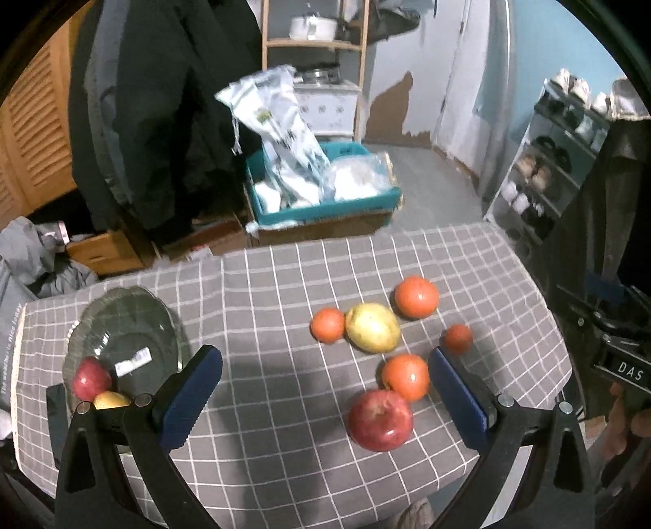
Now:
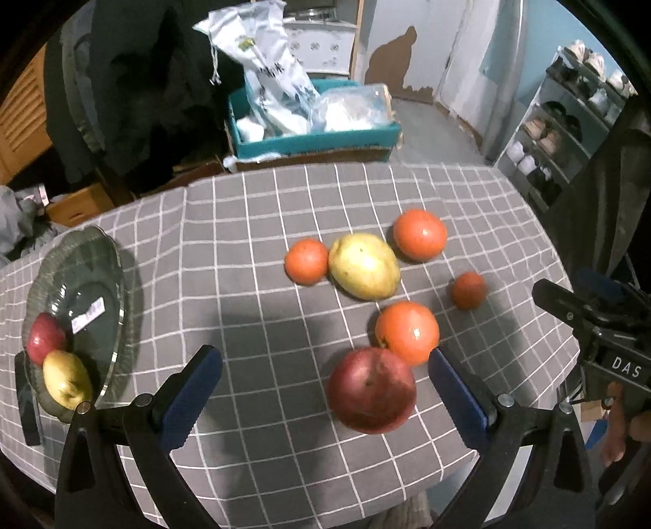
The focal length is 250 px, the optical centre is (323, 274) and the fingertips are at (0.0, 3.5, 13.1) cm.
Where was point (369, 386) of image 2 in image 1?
[378, 416]
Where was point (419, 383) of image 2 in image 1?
[416, 415]
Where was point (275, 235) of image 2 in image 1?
[300, 302]
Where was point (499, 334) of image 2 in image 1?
[485, 372]
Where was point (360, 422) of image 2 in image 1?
[371, 442]
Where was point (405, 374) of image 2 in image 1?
[405, 408]
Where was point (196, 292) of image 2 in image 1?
[240, 350]
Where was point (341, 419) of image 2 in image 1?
[356, 442]
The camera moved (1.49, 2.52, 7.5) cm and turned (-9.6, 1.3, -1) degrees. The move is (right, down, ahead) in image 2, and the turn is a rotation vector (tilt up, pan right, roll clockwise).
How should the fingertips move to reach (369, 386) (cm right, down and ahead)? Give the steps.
In image 1: (378, 416)
Lens distortion: too large to triangulate
Depth ≈ 16.9 cm
Right of the camera ≈ 3.4 cm
Down from the camera ≈ 8.2 cm
From the fingertips = (right, down, depth) − fingertips = (3.4, 8.2, 16.9) − (0.0, 3.5, 13.1) = (3.4, 4.7, 3.8) cm
Is that point where the fingertips would close? no
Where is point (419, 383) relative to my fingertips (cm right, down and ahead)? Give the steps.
In image 1: (416, 415)
Lens distortion: too large to triangulate
Depth ≈ 22.4 cm
Right of the camera ≈ 9.7 cm
Down from the camera ≈ 11.0 cm
From the fingertips = (right, down, depth) − fingertips = (9.7, 11.0, 22.4) − (0.0, 3.5, 13.1) = (9.7, 7.5, 9.3) cm
Is that point where the fingertips would close? no
